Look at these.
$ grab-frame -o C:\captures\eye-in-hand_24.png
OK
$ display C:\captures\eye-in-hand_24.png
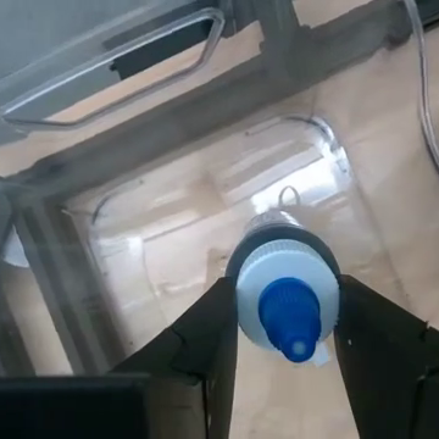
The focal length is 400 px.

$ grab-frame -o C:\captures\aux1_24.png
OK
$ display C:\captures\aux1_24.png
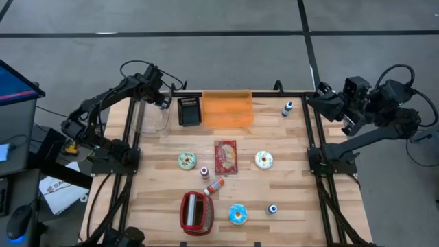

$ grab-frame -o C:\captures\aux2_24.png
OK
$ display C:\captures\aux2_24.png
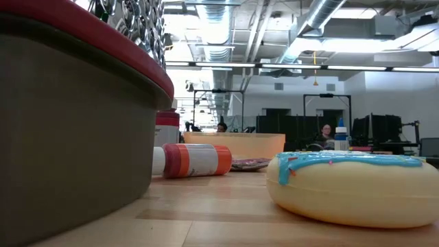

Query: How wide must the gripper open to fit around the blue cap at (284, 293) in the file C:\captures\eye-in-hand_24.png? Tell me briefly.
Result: Roughly 1.3 cm.
